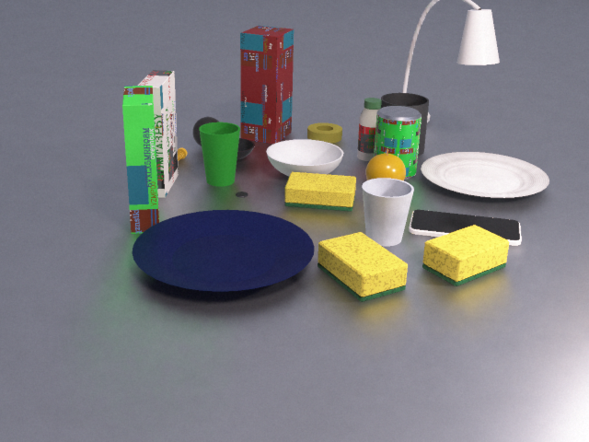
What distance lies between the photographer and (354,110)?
1709 millimetres

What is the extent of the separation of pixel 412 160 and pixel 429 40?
3.768ft

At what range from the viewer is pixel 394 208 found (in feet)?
3.559

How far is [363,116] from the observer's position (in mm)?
1400

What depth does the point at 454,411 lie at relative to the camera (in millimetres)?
789

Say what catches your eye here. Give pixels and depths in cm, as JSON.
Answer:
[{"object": "box", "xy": [266, 83], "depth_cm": 145.3}, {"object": "cup", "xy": [220, 152], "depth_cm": 127.0}]

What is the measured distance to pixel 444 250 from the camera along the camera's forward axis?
3.356 ft

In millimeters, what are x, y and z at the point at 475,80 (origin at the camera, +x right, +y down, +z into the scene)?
(443, -344, 1959)

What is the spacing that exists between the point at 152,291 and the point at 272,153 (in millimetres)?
456

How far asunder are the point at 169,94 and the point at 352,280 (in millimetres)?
459

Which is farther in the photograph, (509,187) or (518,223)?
(509,187)

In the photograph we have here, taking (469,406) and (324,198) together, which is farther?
(324,198)

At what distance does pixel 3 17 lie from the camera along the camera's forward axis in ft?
8.329

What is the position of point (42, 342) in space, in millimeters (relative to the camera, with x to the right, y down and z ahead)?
(-277, 133, 881)

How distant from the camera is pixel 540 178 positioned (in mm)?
1334

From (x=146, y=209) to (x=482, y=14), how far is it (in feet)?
2.226

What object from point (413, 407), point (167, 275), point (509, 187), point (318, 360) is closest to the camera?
point (413, 407)

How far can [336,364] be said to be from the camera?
856mm
